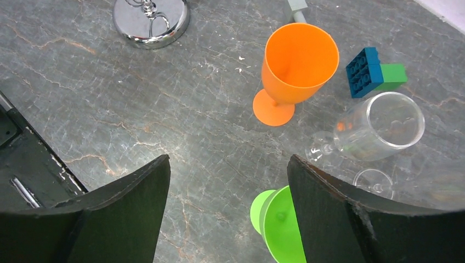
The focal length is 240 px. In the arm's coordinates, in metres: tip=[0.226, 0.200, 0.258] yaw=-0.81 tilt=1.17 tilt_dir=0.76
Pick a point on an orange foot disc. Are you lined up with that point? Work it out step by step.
Orange foot disc: at (273, 115)
Where the gripper would land if lowered straight down: (228, 185)
Gap right in the picture ≈ 0.079 m
Gap up in the picture ≈ 0.119 m
Picture right, in the arm's axes = (cos(yaw), sin(yaw)) = (cos(-0.81), sin(-0.81)) = (0.689, -0.724)
Picture up, in the arm's axes = (-sin(yaw), cos(yaw)) = (0.724, 0.689)
Move = gap right × picture right + gap up × picture up = 0.079 × (0.689, -0.724) + 0.119 × (0.724, 0.689) = (0.141, 0.025) m
Goal = tip + move = (0.226, 0.200) + (0.141, 0.025) = (0.367, 0.225) m
Length of the move = √(0.141² + 0.025²) = 0.143 m
Lined up (within 0.02 m)? 0.143 ≥ 0.02, so no
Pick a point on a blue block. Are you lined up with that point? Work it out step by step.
Blue block: at (363, 67)
Where the gripper would land if lowered straight down: (228, 185)
Gap right in the picture ≈ 0.231 m
Gap up in the picture ≈ 0.195 m
Picture right, in the arm's axes = (cos(yaw), sin(yaw)) = (cos(-0.81), sin(-0.81)) = (0.689, -0.724)
Picture up, in the arm's axes = (-sin(yaw), cos(yaw)) = (0.724, 0.689)
Move = gap right × picture right + gap up × picture up = 0.231 × (0.689, -0.724) + 0.195 × (0.724, 0.689) = (0.300, -0.033) m
Goal = tip + move = (0.226, 0.200) + (0.300, -0.033) = (0.526, 0.167) m
Length of the move = √(0.300² + (-0.033)²) = 0.302 m
Lined up (within 0.02 m)? 0.302 ≥ 0.02, so no
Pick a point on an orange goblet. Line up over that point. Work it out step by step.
Orange goblet: at (301, 60)
Where the gripper would land if lowered straight down: (228, 185)
Gap right in the picture ≈ 0.098 m
Gap up in the picture ≈ 0.158 m
Picture right, in the arm's axes = (cos(yaw), sin(yaw)) = (cos(-0.81), sin(-0.81)) = (0.689, -0.724)
Picture up, in the arm's axes = (-sin(yaw), cos(yaw)) = (0.724, 0.689)
Move = gap right × picture right + gap up × picture up = 0.098 × (0.689, -0.724) + 0.158 × (0.724, 0.689) = (0.182, 0.038) m
Goal = tip + move = (0.226, 0.200) + (0.182, 0.038) = (0.408, 0.238) m
Length of the move = √(0.182² + 0.038²) = 0.186 m
Lined up already (within 0.02 m)? 0.186 ≥ 0.02, so no
